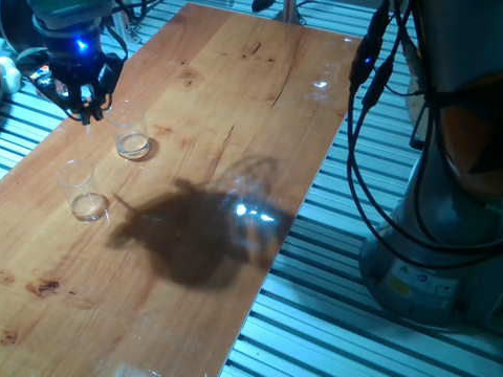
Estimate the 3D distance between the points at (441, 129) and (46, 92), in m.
0.527
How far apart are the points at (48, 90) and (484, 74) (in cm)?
55.5
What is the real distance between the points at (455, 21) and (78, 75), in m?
0.494
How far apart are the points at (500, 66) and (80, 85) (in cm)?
54.6
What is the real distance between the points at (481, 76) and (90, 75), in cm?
51.0
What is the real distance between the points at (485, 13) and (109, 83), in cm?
51.7
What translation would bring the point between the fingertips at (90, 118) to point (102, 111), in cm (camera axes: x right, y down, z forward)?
2.0, -1.1, -0.6
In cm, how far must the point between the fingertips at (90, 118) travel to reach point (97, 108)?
3.0
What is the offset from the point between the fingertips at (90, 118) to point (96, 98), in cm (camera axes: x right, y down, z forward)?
1.9, -2.6, -3.6
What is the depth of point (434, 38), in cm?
47.3
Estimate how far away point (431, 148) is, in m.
0.548
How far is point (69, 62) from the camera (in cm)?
66.5
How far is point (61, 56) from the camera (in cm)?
65.8
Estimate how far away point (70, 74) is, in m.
0.699
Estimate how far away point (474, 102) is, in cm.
47.0
